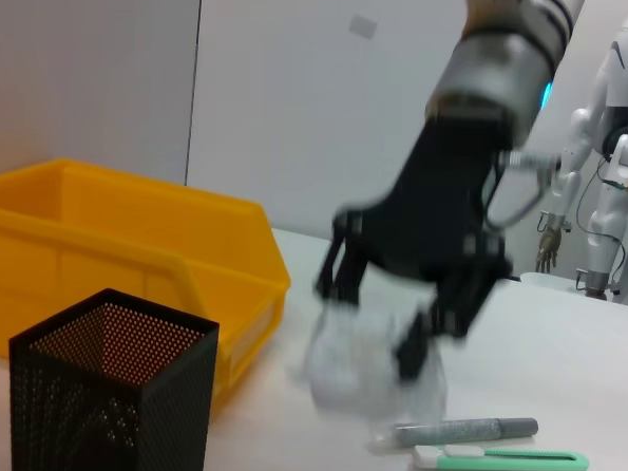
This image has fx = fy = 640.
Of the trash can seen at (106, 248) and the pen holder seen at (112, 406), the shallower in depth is the pen holder.
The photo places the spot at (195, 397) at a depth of 33cm.
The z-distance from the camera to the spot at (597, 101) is 200cm.
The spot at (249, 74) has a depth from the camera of 79cm.
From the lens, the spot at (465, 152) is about 36cm away.
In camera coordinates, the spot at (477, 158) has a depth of 36cm.
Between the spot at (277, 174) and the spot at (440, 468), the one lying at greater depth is the spot at (277, 174).
